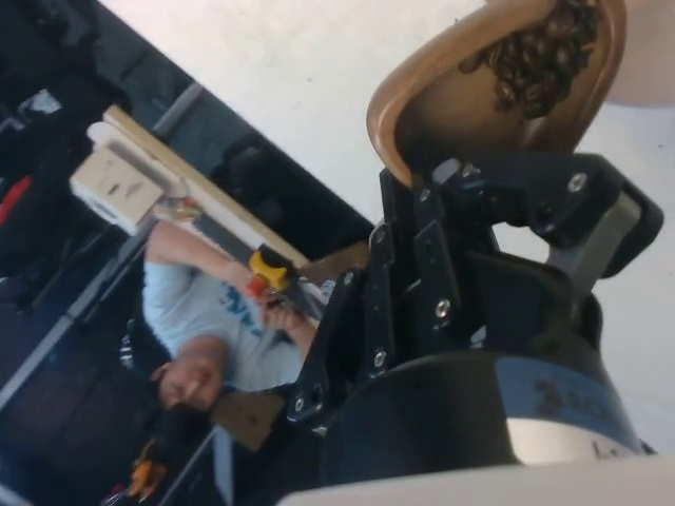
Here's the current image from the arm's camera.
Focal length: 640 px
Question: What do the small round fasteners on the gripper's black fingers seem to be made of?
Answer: Metal

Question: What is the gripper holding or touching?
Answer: A brown container

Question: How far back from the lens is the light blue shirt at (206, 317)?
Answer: About 1.88m.

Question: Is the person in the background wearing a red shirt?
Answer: No

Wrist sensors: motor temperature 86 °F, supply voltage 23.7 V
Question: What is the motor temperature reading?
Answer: The motor temperature reads 86 °F.

